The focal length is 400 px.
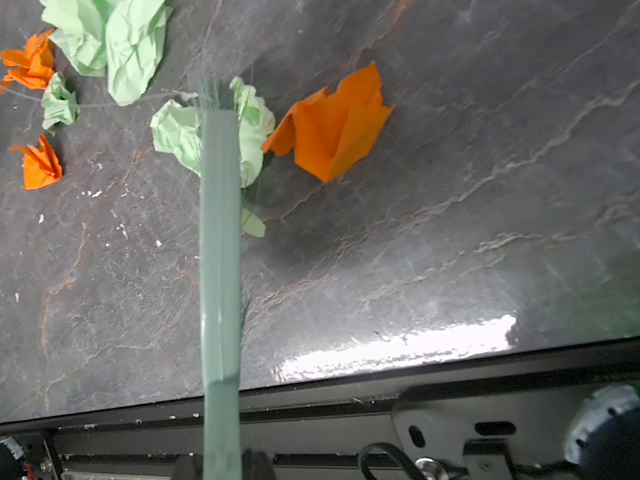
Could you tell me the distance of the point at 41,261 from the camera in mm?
357

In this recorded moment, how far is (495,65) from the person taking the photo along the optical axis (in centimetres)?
18.9

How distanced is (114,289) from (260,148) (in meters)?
0.191

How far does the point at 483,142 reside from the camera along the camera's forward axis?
195 millimetres

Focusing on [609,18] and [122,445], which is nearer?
[609,18]

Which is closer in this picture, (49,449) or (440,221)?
(440,221)

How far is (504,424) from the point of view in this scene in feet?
0.670

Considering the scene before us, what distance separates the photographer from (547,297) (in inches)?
7.72

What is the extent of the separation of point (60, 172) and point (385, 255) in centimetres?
28.3

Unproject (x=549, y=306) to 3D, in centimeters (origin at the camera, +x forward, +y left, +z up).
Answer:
(19.6, -9.2, -2.6)

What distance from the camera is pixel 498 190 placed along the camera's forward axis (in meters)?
0.196

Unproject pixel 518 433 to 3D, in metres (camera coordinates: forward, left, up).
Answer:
(0.203, -0.083, -0.080)

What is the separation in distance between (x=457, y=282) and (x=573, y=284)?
41 mm

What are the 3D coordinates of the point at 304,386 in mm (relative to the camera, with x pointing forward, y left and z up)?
(252, 12, -85)

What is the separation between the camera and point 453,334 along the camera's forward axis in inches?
8.36

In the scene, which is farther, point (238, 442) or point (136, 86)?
point (136, 86)

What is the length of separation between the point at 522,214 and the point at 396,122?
6.5 cm

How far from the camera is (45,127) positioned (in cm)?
29.6

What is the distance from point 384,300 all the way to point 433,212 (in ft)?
0.160

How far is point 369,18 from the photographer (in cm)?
20.3

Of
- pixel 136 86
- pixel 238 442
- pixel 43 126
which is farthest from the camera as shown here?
pixel 43 126

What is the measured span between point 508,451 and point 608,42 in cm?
16.1

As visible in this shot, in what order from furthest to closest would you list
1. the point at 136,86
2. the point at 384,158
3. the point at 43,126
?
the point at 43,126, the point at 136,86, the point at 384,158
